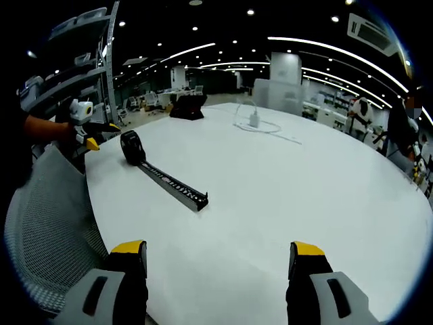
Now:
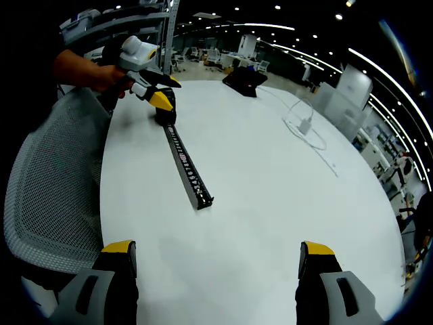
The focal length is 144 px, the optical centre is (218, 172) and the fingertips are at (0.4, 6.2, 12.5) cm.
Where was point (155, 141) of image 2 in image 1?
[135, 178]
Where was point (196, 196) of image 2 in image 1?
[192, 200]
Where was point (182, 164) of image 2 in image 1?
[167, 184]
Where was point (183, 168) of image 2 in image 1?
[170, 186]
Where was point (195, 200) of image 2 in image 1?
[192, 204]
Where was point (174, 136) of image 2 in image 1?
[150, 168]
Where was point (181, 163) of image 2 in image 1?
[166, 183]
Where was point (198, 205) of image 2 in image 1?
[197, 207]
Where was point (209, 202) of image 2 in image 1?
[205, 200]
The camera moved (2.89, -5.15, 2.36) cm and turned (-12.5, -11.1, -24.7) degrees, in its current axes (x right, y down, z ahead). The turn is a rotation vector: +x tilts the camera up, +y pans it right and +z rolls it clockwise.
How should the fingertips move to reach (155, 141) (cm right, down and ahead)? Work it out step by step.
Same point in image 1: (135, 178)
Lens distortion: too large to triangulate
Depth ≈ 28.8 cm
Right of the camera ≈ -13.6 cm
Down from the camera ≈ -6.6 cm
Offset = (right, down, depth) - fingertips = (-13.6, -6.6, 28.8) - (0.4, 6.2, 12.5) = (-14.0, -12.8, 16.3) cm
Between the fingers? no
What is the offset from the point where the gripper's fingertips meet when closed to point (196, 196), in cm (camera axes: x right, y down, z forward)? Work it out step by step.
Same point in image 1: (192, 200)
Lens distortion: small
Without the rotation = (192, 200) rotated by (12.5, 11.1, 24.7) degrees = (217, 162)
Parallax in y = 162 - 196 = -34 px
Pixels from centre = 162 - 172 = -10 px
Depth = (focal length * move down - pixels from centre * move ahead) / parallax = (144 * (-5.15) - (-10) * 2.36) / (-34) = (-741.6 - (-23.6)) / (-34) = -718 / (-34) = 21.1 cm
Right of the camera ≈ -3.3 cm
Down from the camera ≈ 3.7 cm
Offset = (right, down, depth) - fingertips = (-3.3, 3.7, 21.1) - (0.4, 6.2, 12.5) = (-3.7, -2.5, 8.6) cm
Between the fingers? no
